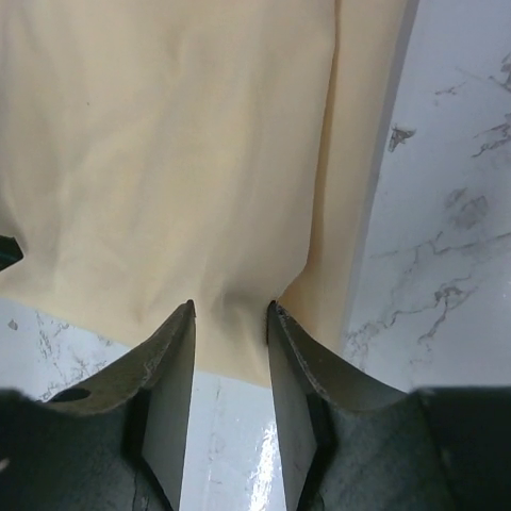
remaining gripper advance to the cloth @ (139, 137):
7 cm
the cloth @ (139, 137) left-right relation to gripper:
Left
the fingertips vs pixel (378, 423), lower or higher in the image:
Higher
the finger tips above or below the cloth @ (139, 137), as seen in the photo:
Below
